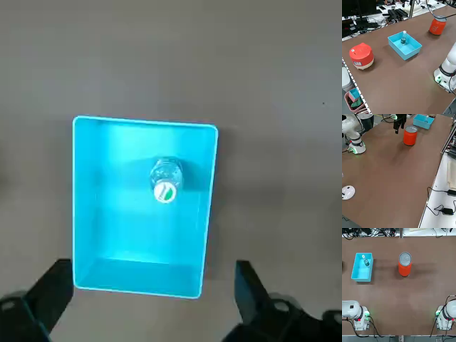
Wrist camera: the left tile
What's the camera depth reading for point column 312, row 210?
[A] 83.5 cm [B] 120.1 cm [C] 58.0 cm
[C]

Which is nearest the camera out of the blue tray at column 140, row 235 and the bottle at column 167, row 180?
[A] the bottle [B] the blue tray
[A]

how far away is point column 97, row 98 from the camera in this shot
[A] 328.5 cm [B] 181.4 cm [C] 100.1 cm [D] 55.3 cm
[D]

Depth reading at point column 299, row 38?
[A] 51.9 cm [B] 31.3 cm [C] 86.0 cm
[A]

